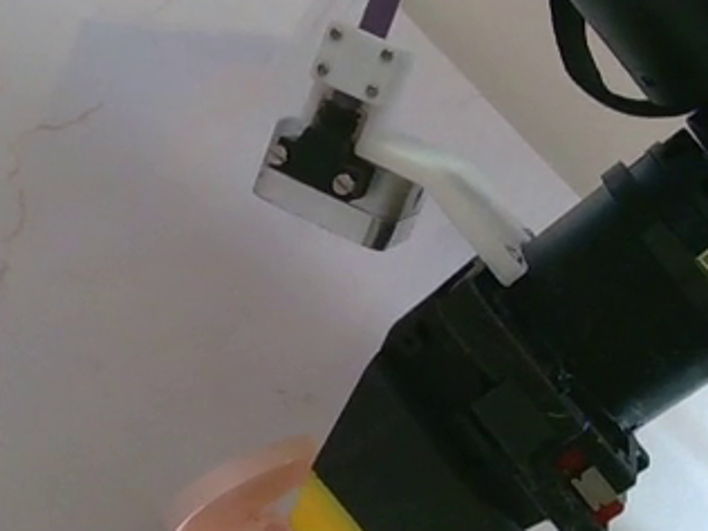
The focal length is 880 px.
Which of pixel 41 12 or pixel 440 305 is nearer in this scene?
pixel 440 305

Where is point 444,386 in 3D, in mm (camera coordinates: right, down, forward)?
(23, 30, 219)

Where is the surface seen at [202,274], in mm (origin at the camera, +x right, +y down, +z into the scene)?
(-66, 4, 384)

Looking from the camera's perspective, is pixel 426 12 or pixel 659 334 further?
pixel 426 12

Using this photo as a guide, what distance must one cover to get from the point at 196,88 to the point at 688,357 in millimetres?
355

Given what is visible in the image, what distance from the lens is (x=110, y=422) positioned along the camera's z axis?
300mm

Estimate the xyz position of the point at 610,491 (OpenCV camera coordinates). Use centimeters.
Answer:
(5.7, 5.0, 19.4)

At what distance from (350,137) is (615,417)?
0.094 metres

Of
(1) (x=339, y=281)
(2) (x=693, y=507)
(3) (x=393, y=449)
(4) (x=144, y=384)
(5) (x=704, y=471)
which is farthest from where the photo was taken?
(5) (x=704, y=471)

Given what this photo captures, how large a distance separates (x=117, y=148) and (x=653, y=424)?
13.48 inches

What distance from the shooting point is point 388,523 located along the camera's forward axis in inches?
8.93

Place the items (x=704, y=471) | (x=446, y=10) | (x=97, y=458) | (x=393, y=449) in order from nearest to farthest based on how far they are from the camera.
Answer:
(x=393, y=449) → (x=97, y=458) → (x=704, y=471) → (x=446, y=10)

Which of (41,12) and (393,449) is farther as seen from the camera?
(41,12)

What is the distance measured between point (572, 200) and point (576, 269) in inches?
20.12

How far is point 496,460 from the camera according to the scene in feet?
0.710

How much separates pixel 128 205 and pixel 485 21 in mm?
529

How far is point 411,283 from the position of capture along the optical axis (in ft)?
1.572

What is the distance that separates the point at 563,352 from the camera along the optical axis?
8.23 inches

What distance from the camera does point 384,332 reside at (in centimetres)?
43.1

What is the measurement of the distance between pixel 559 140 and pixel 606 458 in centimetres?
63.7

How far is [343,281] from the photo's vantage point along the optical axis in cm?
44.4

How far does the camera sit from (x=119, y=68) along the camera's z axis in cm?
46.4

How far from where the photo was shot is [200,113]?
0.479 meters
